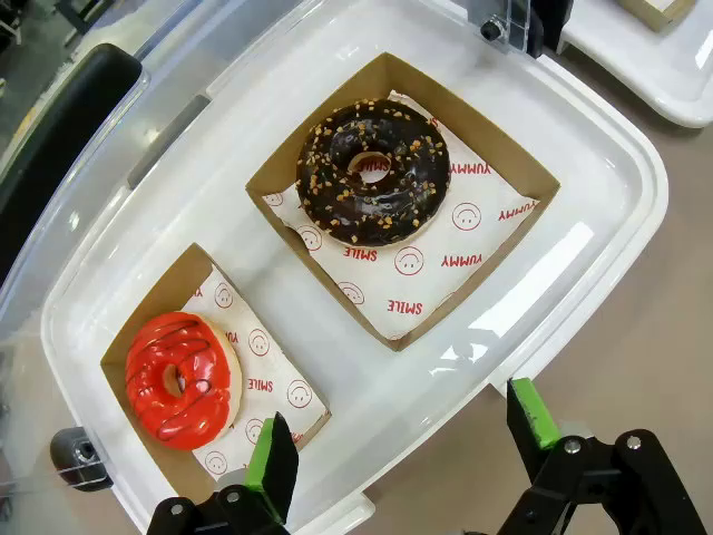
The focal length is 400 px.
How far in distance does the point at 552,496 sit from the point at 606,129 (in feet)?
0.740

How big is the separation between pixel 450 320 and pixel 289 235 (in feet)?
0.350

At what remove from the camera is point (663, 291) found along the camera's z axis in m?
0.208

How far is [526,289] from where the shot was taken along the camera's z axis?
223mm

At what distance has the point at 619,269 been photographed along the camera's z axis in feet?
0.639

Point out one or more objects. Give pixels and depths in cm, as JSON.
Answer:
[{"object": "light cardboard tray", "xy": [475, 122], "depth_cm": 22.1}]

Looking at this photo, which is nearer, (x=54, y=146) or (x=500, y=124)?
(x=54, y=146)

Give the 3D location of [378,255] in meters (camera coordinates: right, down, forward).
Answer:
(0.013, -0.010, 0.243)

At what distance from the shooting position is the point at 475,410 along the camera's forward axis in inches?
9.00

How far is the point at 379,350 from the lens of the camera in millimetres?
241

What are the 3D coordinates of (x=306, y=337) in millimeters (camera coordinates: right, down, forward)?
(-31, 40, 252)

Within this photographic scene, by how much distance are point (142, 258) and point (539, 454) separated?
30.6 cm

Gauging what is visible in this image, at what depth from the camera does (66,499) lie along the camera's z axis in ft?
0.977

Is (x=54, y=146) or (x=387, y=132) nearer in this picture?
(x=54, y=146)

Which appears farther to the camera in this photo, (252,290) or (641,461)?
(252,290)

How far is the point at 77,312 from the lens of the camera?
1.000 ft

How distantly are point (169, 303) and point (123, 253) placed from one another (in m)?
0.081

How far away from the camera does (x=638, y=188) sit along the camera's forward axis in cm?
20.1
